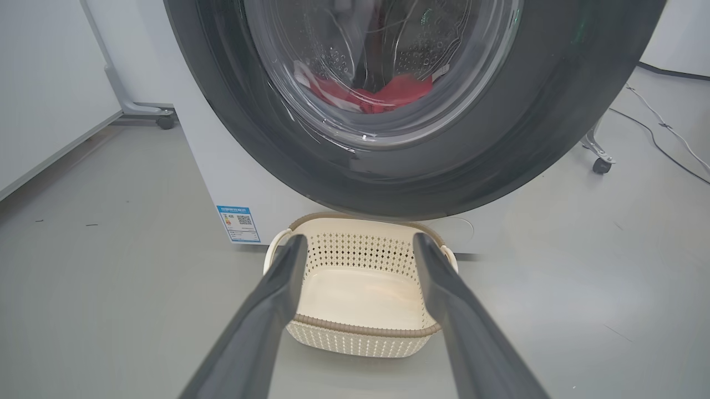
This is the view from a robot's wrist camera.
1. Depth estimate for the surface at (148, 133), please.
The surface at (148, 133) has a depth from the camera of 38.6in.
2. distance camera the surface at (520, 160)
The estimated depth of the surface at (520, 160) from the camera is 11.4in.
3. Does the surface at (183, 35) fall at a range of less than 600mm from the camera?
Yes.
